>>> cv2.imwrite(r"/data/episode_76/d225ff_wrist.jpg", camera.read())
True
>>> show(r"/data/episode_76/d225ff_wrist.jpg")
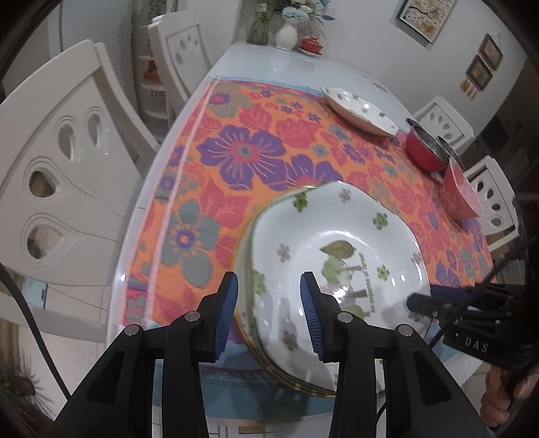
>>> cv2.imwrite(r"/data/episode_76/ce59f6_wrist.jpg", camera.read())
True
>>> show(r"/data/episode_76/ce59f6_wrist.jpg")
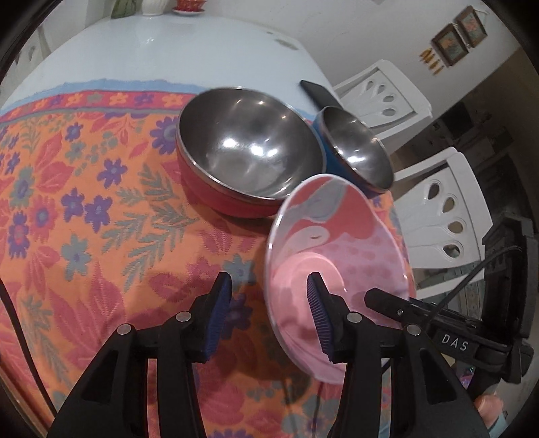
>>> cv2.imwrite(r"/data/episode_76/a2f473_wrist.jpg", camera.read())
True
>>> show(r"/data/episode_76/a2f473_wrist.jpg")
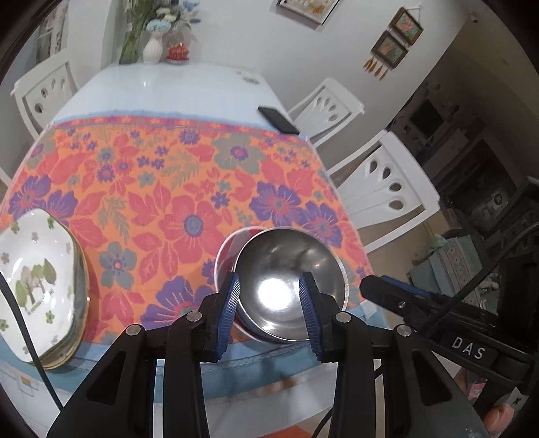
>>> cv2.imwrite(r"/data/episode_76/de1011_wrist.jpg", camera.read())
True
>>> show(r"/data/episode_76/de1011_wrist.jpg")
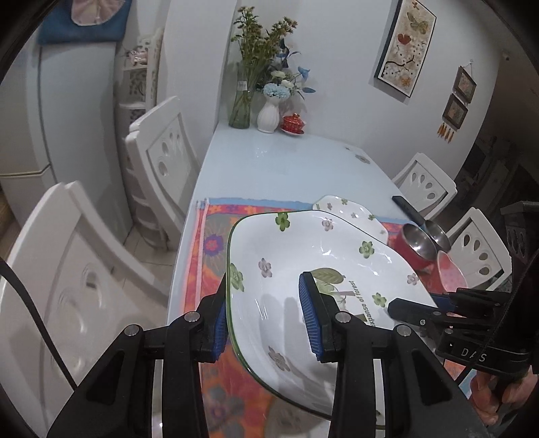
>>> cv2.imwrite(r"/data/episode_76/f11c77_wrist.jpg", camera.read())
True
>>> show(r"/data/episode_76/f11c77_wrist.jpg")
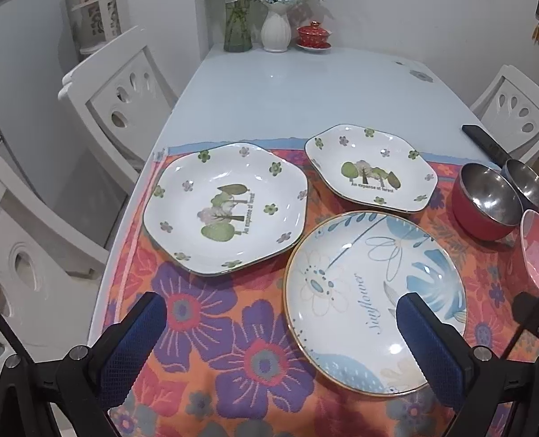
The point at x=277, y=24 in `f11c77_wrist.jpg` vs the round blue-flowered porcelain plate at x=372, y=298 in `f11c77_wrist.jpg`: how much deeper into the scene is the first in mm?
That's about 403 mm.
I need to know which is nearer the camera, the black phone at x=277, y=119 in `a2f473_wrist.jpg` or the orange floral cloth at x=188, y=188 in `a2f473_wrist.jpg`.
Should be the orange floral cloth.
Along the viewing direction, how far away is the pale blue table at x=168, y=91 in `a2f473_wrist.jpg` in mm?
488 mm from the camera.
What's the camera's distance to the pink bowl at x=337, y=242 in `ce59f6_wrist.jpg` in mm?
Somewhere near 185 mm.
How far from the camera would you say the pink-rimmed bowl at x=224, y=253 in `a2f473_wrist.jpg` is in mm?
I'd say 205 mm.
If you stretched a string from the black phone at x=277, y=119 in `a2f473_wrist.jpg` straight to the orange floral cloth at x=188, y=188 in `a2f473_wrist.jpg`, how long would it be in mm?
The distance is about 406 mm.
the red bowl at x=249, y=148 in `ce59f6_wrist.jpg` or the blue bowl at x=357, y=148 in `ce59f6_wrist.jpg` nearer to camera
The nearer one is the red bowl.
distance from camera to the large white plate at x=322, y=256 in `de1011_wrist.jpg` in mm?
Close to 185 mm.
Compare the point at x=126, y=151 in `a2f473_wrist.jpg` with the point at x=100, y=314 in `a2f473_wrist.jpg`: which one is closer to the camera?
That's the point at x=100, y=314 in `a2f473_wrist.jpg`.
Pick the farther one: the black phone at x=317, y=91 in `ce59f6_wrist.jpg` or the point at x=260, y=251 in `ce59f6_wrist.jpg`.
The black phone at x=317, y=91 in `ce59f6_wrist.jpg` lies farther out.
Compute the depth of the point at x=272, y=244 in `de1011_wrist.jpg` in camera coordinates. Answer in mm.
Maybe 159 mm.
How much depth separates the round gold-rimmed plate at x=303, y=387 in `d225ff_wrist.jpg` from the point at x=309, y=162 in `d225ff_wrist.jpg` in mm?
I'd say 170 mm.
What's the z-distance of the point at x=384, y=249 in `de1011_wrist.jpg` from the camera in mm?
That's 194 mm.
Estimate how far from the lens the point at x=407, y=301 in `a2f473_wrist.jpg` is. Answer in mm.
Close to 101 mm.
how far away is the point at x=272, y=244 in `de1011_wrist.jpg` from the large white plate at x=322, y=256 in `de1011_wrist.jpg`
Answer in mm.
The distance is about 56 mm.
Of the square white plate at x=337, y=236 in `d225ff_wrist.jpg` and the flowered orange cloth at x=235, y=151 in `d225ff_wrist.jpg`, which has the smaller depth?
The square white plate is the nearer one.
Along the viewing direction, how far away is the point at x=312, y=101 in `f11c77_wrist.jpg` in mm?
Roughly 526 mm.
